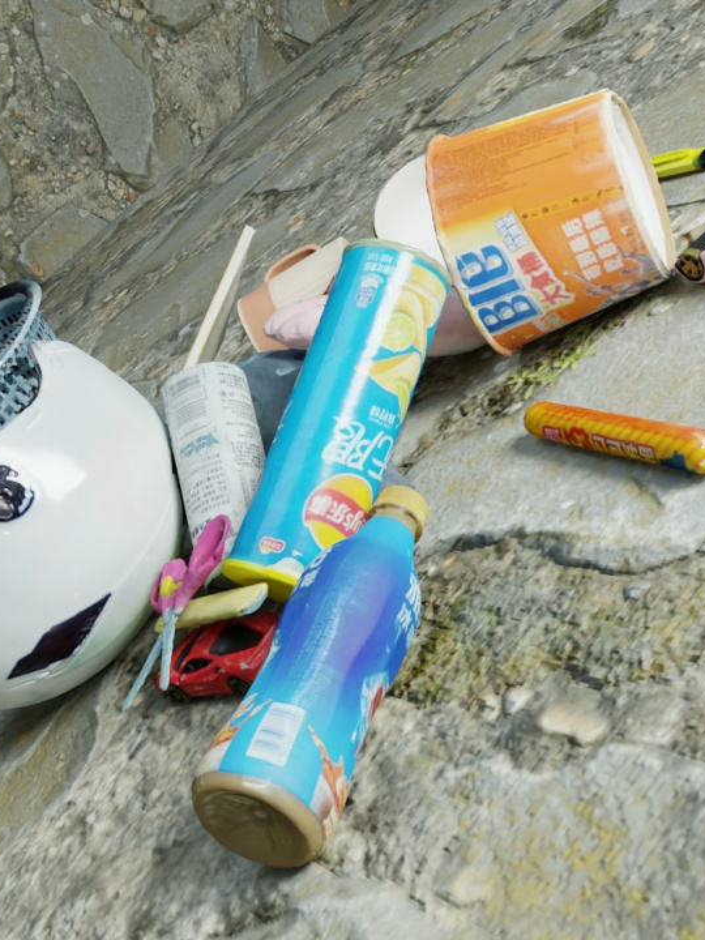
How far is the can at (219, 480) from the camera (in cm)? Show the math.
Edges: (185, 368), (228, 573)
True span across the view ≈ 13.4 cm
Span in pixels = √((228 − 185)² + (573 − 368)²) = 209 px
Focal length ≈ 1200 px
Distance from the camera = focal length × true span ÷ span in pixels = 1200 × 13.4 ÷ 209 = 76.9 cm
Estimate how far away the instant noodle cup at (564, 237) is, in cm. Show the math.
Edges: (510, 119), (578, 320)
True span across the view ≈ 13.3 cm
Span in pixels = √((578 − 510)² + (320 − 119)²) = 212 px
Distance from the camera = focal length × true span ÷ span in pixels = 1200 × 13.3 ÷ 212 = 75.3 cm
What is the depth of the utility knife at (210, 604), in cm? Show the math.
Edges: (155, 621), (268, 595)
True span across the view ≈ 6.7 cm
Span in pixels = √((268 − 155)² + (621 − 595)²) = 116 px
Distance from the camera = focal length × true span ÷ span in pixels = 1200 × 6.7 ÷ 116 = 69.3 cm
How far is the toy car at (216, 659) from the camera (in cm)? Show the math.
Edges: (166, 695), (280, 611)
True span across the view ≈ 8.3 cm
Span in pixels = √((280 − 166)² + (695 − 611)²) = 142 px
Distance from the camera = focal length × true span ÷ span in pixels = 1200 × 8.3 ÷ 142 = 70.1 cm
